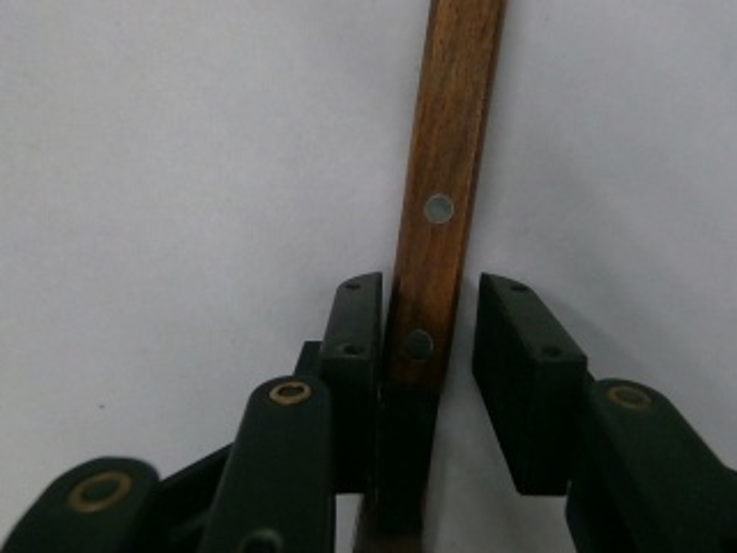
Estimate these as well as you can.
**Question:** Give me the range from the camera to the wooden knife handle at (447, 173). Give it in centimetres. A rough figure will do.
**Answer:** Approximately 9 cm

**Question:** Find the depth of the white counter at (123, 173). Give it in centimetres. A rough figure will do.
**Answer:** Approximately 11 cm

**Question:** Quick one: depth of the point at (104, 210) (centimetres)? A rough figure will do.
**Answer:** Approximately 11 cm

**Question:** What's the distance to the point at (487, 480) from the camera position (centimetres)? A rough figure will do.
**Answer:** Approximately 11 cm

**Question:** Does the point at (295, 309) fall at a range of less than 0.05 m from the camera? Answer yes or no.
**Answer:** No

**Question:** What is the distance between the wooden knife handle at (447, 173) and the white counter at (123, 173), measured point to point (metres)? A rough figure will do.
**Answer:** Approximately 0.07 m

